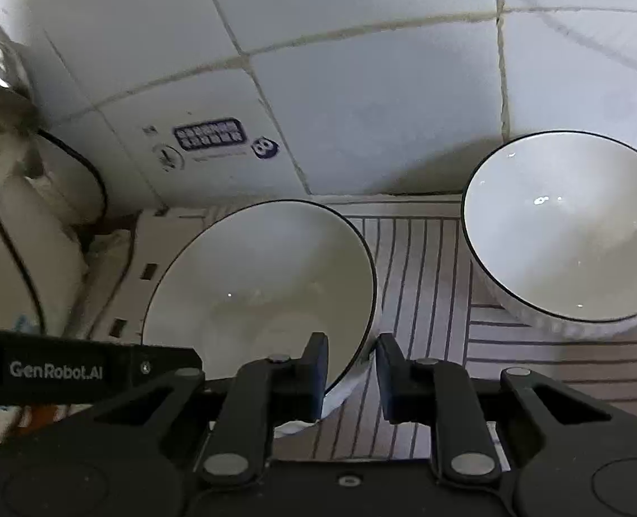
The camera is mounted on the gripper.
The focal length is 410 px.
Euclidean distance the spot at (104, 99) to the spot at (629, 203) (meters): 0.375
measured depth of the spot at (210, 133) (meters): 0.297
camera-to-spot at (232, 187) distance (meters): 0.339
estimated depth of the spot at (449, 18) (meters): 0.185
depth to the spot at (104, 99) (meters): 0.289
